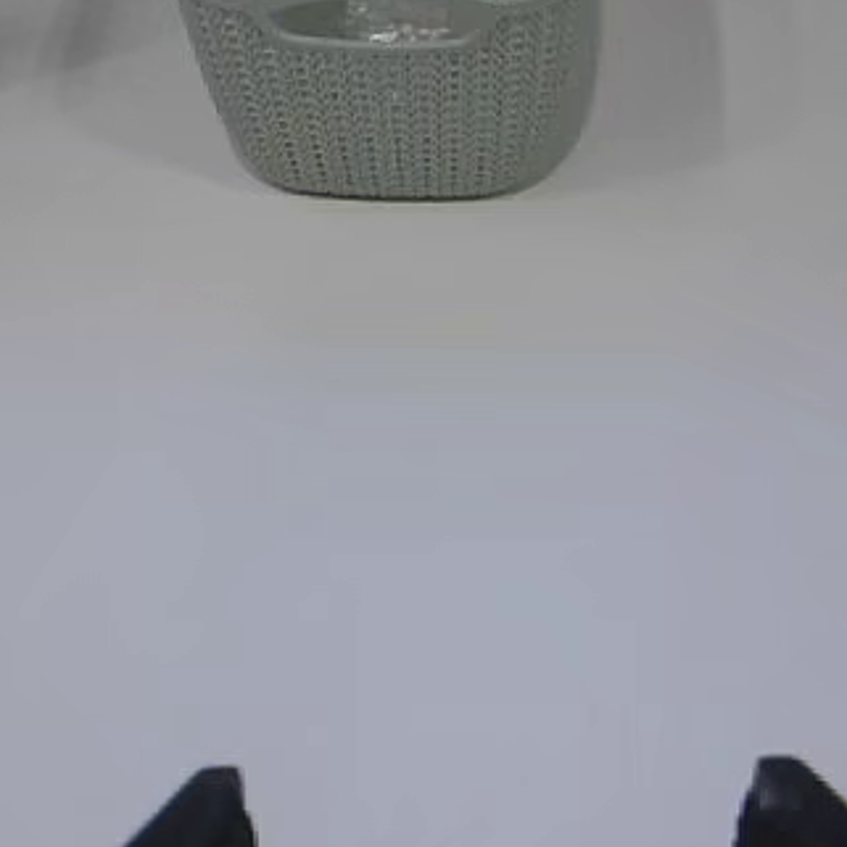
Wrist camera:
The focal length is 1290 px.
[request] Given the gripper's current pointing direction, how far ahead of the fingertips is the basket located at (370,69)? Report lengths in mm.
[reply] 378
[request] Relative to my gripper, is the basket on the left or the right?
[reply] left
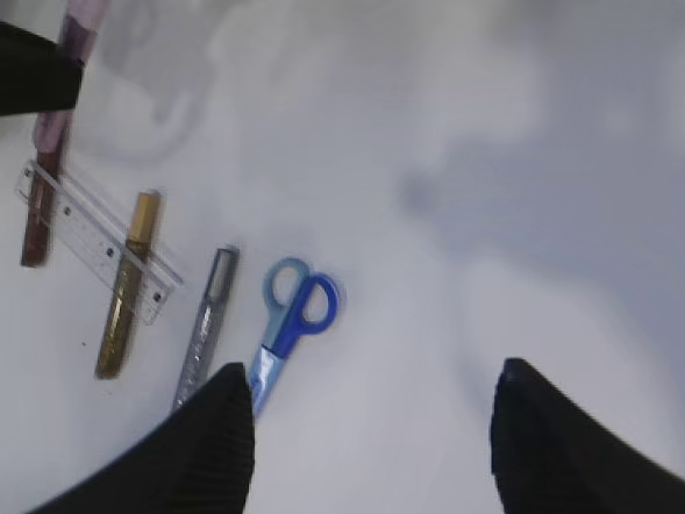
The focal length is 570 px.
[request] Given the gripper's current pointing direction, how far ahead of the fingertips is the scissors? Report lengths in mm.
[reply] 197
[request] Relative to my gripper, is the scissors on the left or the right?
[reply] left
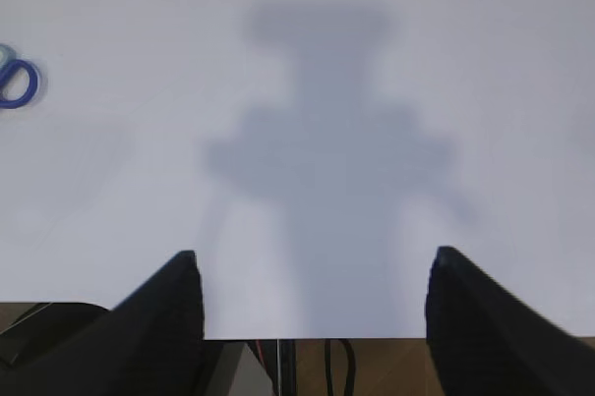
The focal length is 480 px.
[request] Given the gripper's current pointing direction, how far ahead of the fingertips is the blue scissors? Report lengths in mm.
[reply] 232
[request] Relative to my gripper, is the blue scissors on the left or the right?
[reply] left
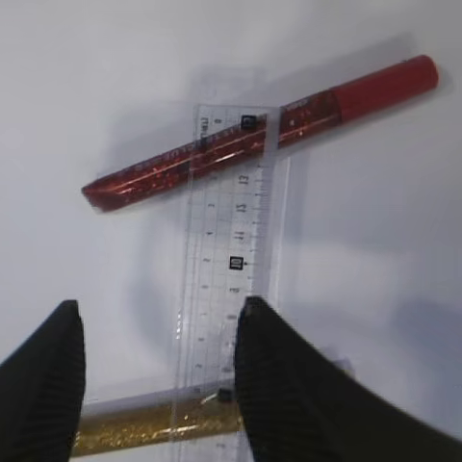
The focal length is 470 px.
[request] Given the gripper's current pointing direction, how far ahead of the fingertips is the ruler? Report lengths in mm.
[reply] 58
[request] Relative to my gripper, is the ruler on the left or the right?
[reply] right
